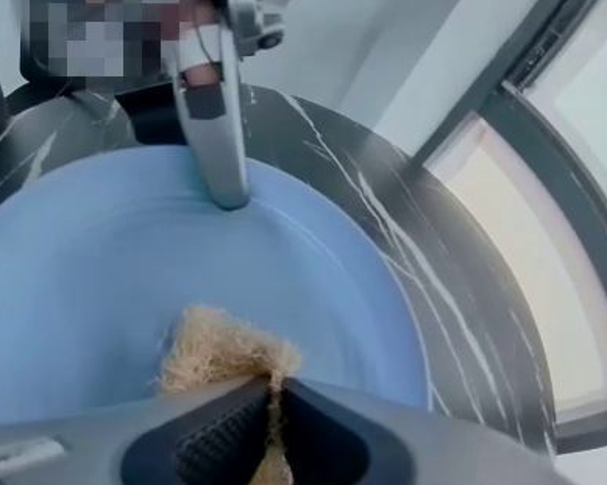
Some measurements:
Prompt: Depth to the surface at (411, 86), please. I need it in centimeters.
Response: It's roughly 34.0 centimeters from the lens.

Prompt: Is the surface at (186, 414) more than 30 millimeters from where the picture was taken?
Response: yes

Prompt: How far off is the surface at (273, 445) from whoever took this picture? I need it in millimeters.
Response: 84 millimeters or so.

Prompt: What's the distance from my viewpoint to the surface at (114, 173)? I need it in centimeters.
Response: Looks like 11.1 centimeters.

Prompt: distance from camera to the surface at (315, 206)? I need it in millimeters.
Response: Somewhere near 160 millimeters.

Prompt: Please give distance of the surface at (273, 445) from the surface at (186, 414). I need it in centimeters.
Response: Somewhere around 5.5 centimeters.

